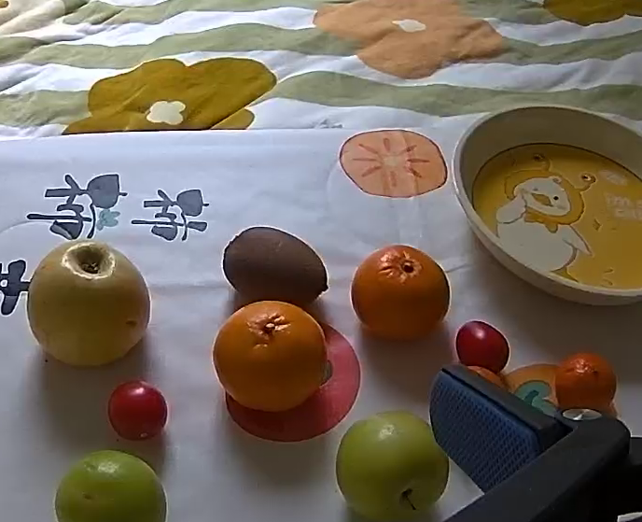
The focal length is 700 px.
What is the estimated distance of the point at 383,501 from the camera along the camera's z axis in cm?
32.1

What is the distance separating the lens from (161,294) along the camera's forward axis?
44.0 cm

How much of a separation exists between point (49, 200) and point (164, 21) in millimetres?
660

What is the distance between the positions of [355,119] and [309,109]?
0.202ft

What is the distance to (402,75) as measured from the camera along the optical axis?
95.8 cm

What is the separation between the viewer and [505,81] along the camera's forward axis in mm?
965

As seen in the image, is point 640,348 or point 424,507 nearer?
point 424,507

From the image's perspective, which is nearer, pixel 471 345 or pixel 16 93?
pixel 471 345

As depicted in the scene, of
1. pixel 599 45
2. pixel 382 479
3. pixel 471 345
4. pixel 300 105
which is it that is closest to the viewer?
pixel 382 479

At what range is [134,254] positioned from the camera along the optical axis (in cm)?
46.3

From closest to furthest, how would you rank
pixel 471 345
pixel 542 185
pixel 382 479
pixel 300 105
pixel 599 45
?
pixel 382 479 → pixel 471 345 → pixel 542 185 → pixel 300 105 → pixel 599 45

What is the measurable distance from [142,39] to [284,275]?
29.28 inches

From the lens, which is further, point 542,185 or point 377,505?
point 542,185

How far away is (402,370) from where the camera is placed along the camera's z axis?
41.1 centimetres

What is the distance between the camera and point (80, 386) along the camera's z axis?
390 millimetres

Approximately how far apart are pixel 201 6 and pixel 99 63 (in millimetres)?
213

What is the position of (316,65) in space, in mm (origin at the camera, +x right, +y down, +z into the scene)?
(-2, -274, 961)

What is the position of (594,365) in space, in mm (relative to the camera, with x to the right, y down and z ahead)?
(160, 61, 381)

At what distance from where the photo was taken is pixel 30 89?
3.072 ft

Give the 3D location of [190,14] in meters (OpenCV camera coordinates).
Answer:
(-0.204, -0.399, 1.069)

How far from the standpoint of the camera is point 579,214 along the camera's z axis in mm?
501

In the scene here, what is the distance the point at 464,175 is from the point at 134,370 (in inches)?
10.34

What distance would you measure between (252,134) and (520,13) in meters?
0.752
